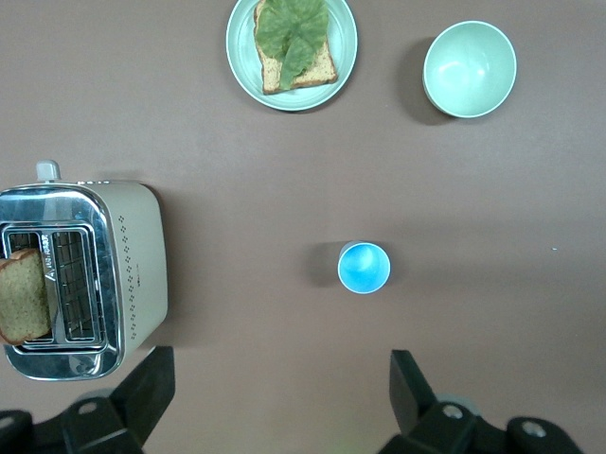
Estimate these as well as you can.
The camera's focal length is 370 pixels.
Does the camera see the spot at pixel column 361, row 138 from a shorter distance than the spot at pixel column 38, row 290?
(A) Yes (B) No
B
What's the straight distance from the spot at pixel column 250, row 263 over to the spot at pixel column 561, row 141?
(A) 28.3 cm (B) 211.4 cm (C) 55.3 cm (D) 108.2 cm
C
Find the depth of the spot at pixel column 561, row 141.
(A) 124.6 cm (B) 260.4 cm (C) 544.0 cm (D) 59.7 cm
D
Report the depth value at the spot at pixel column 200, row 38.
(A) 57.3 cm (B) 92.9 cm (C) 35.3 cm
A
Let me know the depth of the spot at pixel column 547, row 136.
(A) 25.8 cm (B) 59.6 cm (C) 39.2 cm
B
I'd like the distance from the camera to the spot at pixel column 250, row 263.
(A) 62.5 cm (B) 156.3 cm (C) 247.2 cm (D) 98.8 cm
A
